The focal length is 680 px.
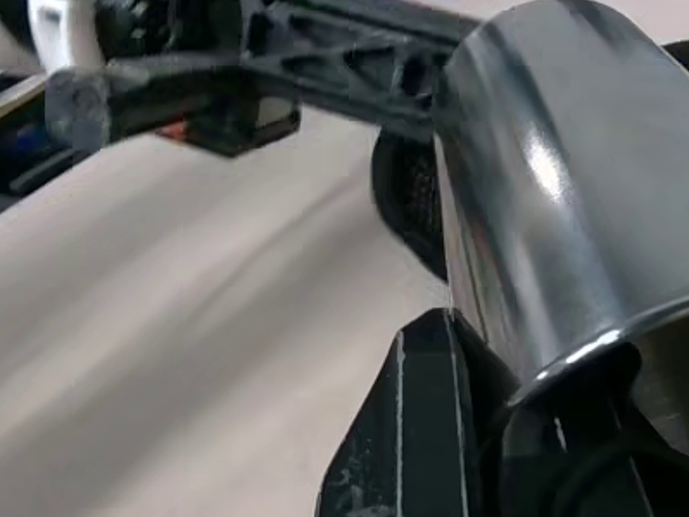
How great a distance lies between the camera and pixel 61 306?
0.36 metres

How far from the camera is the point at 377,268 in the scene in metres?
0.25

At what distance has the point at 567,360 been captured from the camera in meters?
0.06

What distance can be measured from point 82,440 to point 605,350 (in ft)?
0.75

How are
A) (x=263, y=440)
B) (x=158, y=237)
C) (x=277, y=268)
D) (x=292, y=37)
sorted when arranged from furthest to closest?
(x=158, y=237)
(x=277, y=268)
(x=263, y=440)
(x=292, y=37)

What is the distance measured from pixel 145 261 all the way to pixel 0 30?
18.9 centimetres

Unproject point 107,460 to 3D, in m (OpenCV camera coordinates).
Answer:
(-0.079, 0.068, 0.232)

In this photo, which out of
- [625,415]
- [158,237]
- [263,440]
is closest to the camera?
[625,415]

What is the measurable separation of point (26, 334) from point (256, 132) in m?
0.25

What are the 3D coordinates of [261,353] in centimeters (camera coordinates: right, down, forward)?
(-2.8, 3.4, 24.0)

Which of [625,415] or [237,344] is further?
[237,344]

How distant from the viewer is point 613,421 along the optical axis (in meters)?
0.06

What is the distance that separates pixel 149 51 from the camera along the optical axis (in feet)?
0.50

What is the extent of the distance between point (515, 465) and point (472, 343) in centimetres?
1.8

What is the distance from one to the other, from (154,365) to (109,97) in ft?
0.53

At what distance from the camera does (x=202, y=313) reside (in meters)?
0.28

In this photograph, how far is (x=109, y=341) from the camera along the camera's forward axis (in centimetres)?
30.3

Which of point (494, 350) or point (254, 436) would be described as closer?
point (494, 350)

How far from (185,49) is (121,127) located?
0.108ft

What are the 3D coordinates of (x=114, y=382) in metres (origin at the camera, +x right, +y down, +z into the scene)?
(-0.089, 0.049, 0.272)

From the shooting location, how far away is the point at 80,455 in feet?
0.79

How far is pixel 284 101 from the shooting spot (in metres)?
0.16
